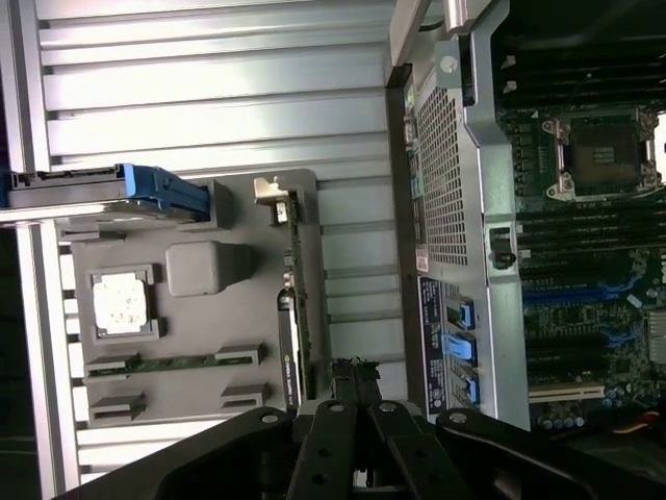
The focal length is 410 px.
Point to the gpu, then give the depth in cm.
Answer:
[291,311], 28.5 cm

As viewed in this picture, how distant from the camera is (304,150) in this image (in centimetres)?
36.3

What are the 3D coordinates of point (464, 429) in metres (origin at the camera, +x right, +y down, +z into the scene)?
(0.032, 0.042, 0.097)

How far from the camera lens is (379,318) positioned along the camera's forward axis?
1.202 feet

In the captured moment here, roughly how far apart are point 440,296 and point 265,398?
174 millimetres

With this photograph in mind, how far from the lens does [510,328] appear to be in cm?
19.8

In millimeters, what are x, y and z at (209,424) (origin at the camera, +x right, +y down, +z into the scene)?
(-110, 153, 367)

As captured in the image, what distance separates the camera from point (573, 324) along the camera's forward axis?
13.79 inches

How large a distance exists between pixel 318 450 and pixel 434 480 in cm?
2.4

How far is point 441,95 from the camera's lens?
0.802 ft

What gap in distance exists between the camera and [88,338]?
35.9 centimetres

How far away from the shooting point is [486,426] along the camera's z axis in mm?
98

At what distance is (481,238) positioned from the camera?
199 mm

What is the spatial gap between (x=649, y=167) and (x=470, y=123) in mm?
239

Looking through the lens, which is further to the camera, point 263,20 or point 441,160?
point 263,20

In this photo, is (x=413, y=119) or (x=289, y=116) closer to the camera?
(x=413, y=119)

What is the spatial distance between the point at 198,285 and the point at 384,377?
21.1cm

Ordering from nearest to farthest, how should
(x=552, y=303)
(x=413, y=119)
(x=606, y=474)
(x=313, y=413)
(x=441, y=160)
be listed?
(x=606, y=474)
(x=313, y=413)
(x=441, y=160)
(x=413, y=119)
(x=552, y=303)
